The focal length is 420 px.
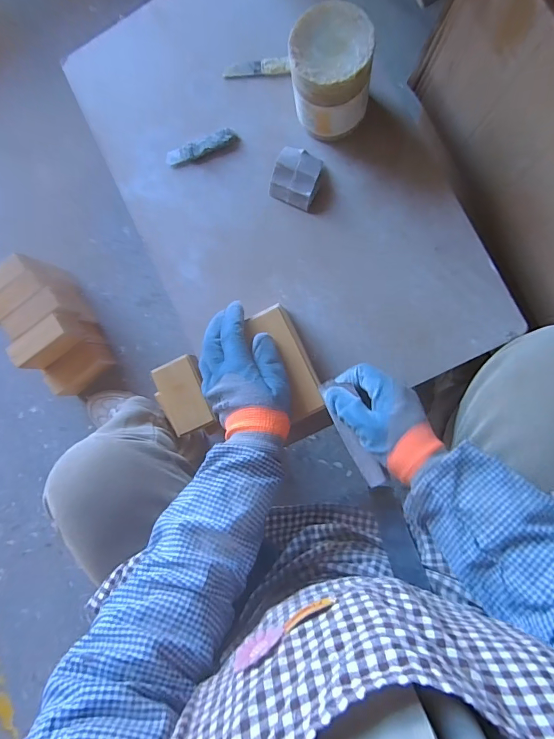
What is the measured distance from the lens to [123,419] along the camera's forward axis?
0.631m

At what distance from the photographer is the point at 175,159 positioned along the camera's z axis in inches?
20.81

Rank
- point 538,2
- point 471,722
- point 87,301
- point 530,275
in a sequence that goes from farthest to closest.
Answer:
point 87,301
point 530,275
point 538,2
point 471,722

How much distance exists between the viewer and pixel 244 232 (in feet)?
1.718

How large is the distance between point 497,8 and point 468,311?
28.9 centimetres

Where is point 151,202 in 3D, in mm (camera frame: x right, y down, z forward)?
(-162, -215, 533)

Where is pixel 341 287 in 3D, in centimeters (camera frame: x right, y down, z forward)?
(7.7, -9.8, 50.1)

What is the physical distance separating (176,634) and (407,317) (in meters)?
0.386

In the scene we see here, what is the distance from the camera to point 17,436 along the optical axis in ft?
3.225

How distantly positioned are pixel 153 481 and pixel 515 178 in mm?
528

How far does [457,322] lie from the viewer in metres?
0.488

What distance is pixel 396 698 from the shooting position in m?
0.210

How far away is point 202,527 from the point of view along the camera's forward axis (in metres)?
0.364

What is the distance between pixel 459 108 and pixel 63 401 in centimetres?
94.8

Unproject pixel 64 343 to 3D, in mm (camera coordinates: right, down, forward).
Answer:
(-422, -52, 824)

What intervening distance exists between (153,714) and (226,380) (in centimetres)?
26.7

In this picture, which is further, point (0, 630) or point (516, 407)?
point (0, 630)

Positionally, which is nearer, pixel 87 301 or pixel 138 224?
pixel 138 224

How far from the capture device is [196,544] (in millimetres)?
356

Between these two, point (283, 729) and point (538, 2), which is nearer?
point (283, 729)

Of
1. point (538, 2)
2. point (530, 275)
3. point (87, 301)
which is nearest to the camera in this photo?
point (538, 2)

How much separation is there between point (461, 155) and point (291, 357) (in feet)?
1.137

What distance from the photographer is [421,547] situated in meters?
0.442
